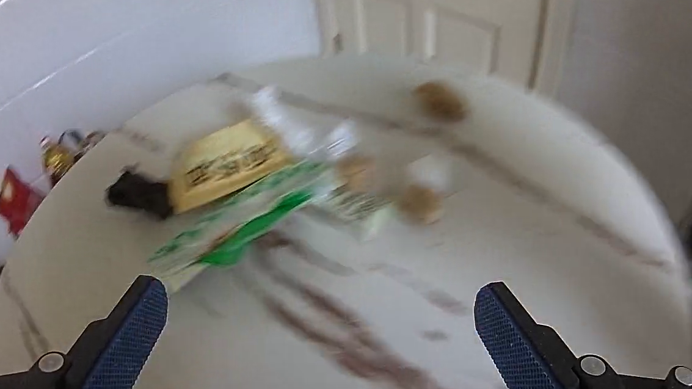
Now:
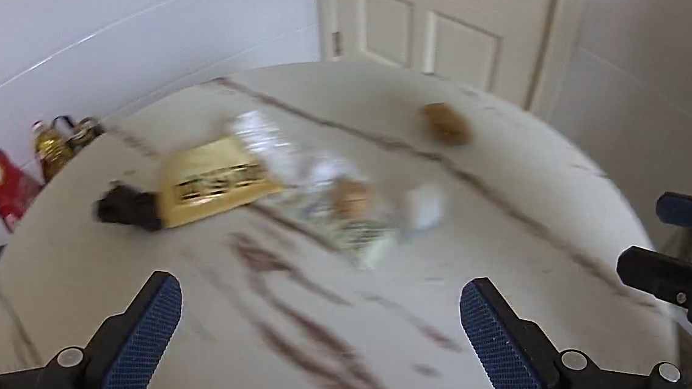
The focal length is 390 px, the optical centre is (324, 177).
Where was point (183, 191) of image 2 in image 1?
[193, 177]
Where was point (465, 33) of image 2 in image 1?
[462, 27]
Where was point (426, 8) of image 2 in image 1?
[423, 6]
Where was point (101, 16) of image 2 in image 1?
[103, 31]
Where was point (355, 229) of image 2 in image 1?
[358, 202]
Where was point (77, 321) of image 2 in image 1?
[85, 308]
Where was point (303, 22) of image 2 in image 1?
[303, 29]
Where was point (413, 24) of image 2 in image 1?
[411, 23]
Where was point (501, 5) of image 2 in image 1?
out of view
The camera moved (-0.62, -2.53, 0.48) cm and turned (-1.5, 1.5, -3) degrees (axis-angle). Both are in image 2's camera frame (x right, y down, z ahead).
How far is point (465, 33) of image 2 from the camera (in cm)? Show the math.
Same point in image 1: (462, 27)
Lens distortion: too large to triangulate
Depth ~ 102.2 cm
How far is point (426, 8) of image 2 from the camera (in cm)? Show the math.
Same point in image 1: (423, 6)
Lens distortion: too large to triangulate
Depth ~ 109.4 cm
